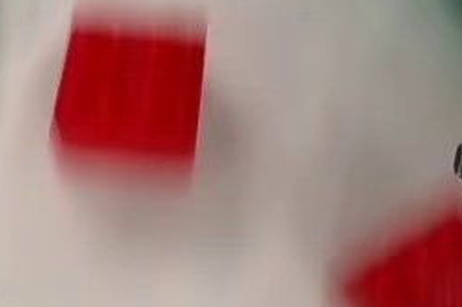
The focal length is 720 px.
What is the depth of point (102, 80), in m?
0.163
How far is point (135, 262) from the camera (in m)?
0.161
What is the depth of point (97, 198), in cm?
16.8
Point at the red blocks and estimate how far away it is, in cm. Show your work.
Pixel: (130, 91)
Endpoints: (123, 161), (136, 16)
Apparent size = sqrt((136 - 123)^2 + (161 - 16)^2) = 146 px
True size: about 3.5 cm
Distance from the camera = focal length * true size / apparent size = 720 * 3.5 / 146 = 17.3 cm
